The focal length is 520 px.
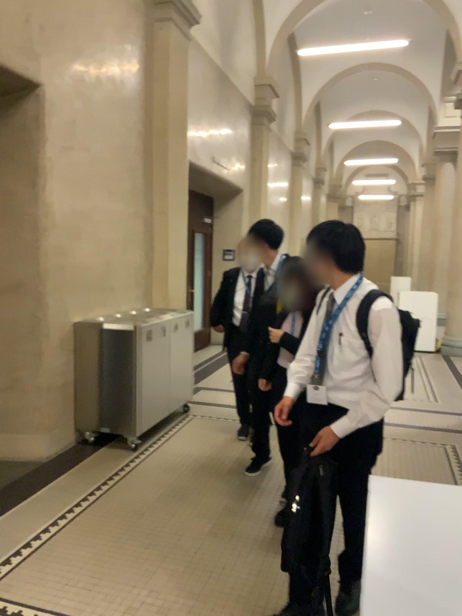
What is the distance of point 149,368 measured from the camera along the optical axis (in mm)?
4258

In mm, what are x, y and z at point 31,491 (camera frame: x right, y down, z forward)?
(-1290, 1231, 3359)

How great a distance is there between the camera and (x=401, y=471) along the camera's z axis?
3.81 meters

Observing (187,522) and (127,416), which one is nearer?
(187,522)

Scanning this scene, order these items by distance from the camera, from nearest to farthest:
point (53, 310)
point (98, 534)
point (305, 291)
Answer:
point (305, 291)
point (98, 534)
point (53, 310)

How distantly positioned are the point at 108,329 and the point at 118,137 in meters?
1.90

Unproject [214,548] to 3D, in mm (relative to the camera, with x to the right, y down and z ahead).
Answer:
(-84, 1306, 2732)

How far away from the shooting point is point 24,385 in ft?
12.7

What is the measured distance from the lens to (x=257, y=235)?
11.1 feet

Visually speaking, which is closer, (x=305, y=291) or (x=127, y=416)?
(x=305, y=291)

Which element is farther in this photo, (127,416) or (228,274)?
(228,274)

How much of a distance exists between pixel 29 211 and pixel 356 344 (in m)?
2.69

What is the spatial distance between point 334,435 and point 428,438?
2.76 metres

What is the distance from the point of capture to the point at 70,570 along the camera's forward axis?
2.53m

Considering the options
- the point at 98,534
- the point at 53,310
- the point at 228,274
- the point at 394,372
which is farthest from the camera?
the point at 228,274

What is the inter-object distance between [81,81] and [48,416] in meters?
2.67

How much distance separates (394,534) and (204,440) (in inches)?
133

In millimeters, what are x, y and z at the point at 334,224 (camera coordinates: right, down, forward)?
(421, -313, 2088)

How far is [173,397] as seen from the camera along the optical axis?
4918mm

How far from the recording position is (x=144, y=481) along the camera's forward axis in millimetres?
3520

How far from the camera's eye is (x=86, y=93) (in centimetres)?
423

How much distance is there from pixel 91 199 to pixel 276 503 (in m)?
2.83

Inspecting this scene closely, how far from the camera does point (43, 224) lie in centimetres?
380
